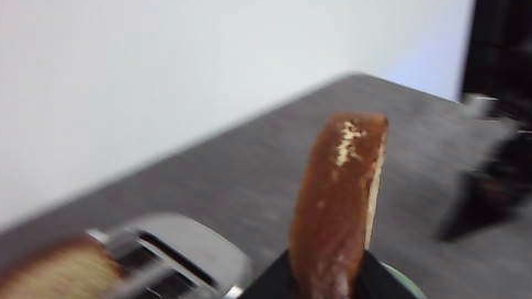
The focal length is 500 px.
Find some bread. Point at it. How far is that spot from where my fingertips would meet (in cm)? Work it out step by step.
Where the fingertips would meet: at (329, 274), depth ≈ 12.3 cm
Bread: at (337, 219), depth ≈ 10.3 cm
Forward = object depth − fingertip depth = 10.3 − 12.3 = -2.0 cm
Right of the fingertips ≈ 0.2 cm
Down from the fingertips ≈ -1.6 cm
Distance = √(forward² + right² + down²) = √((-2.0)² + 0.2² + (-1.6)²) = 2.6 cm
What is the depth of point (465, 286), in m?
0.655
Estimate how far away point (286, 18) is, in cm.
104.0
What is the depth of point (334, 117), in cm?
11.8
